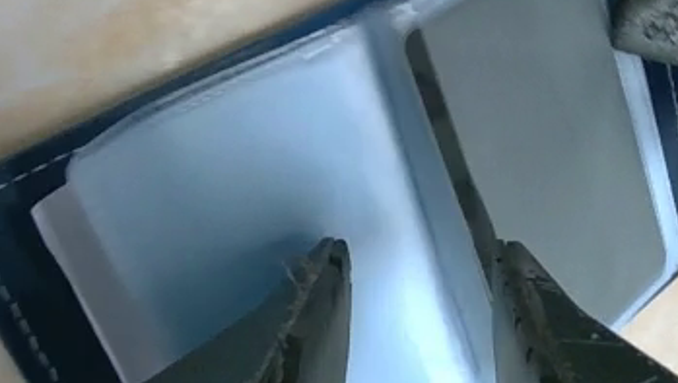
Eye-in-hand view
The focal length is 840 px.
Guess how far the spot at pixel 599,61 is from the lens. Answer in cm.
18.0 centimeters.

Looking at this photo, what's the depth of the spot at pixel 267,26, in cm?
14.6 centimeters.

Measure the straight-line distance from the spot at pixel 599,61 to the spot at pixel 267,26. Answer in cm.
7.8 centimeters.

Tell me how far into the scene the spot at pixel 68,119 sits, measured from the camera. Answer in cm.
13.1 centimeters.

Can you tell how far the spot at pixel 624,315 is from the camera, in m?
0.196 meters.

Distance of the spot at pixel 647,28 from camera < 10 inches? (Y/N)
Y.

